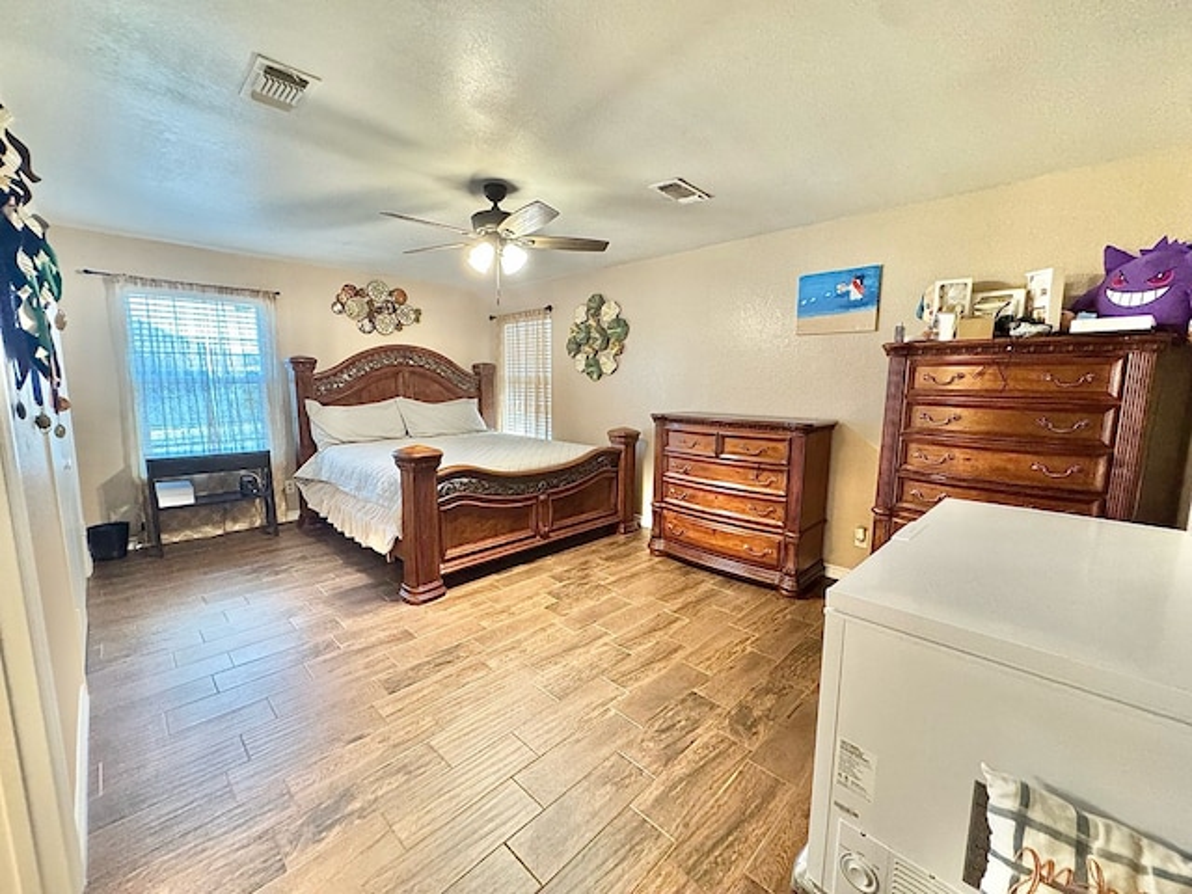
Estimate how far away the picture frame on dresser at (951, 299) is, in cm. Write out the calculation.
Opposite edges: (931, 297), (972, 297)
Actual size ≈ 20.9 cm
Size in pixels = 972 - 931 = 41 px
Focal length ≈ 490 px
Depth = focal length · actual size / size in pixels = 490 · 20.9 / 41 = 249.8 cm
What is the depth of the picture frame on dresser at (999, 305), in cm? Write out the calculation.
Opposite edges: (973, 300), (1025, 303)
Actual size ≈ 25.9 cm
Size in pixels = √((1025 - 973)² + (303 - 300)²) = 52 px
Depth = focal length · actual size / size in pixels = 490 · 25.9 / 52 = 244.1 cm
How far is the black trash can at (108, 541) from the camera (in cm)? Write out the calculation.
Opposite edges: (87, 541), (129, 541)
Actual size ≈ 30.2 cm
Size in pixels = 129 - 87 = 42 px
Depth = focal length · actual size / size in pixels = 490 · 30.2 / 42 = 352.3 cm
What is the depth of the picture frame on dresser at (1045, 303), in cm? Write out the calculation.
Opposite edges: (1052, 267), (1052, 330)
Actual size ≈ 28.2 cm
Size in pixels = 330 - 267 = 63 px
Depth = focal length · actual size / size in pixels = 490 · 28.2 / 63 = 219.3 cm
